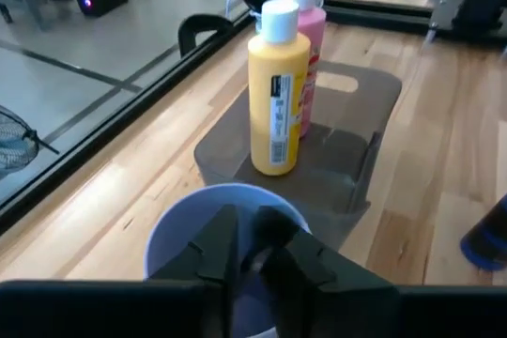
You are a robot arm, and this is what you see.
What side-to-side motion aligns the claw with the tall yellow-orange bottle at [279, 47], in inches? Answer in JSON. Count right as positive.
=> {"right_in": 1.4}
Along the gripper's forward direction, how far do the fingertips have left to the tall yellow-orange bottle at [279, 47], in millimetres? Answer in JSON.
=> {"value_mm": 152}
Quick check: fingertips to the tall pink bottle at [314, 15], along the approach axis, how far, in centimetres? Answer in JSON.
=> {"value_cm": 20.2}
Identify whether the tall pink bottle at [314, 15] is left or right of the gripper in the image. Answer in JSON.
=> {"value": "right"}
